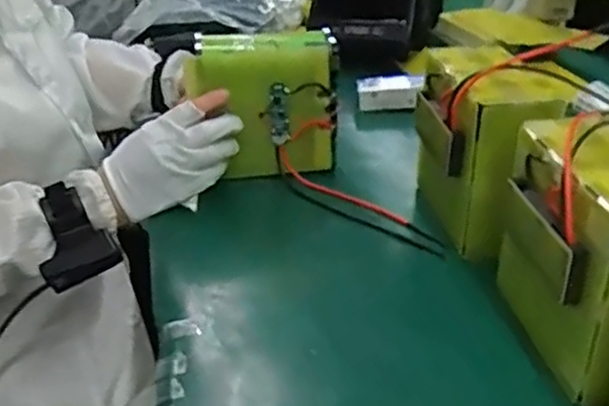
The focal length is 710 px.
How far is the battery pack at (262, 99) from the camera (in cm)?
73.5
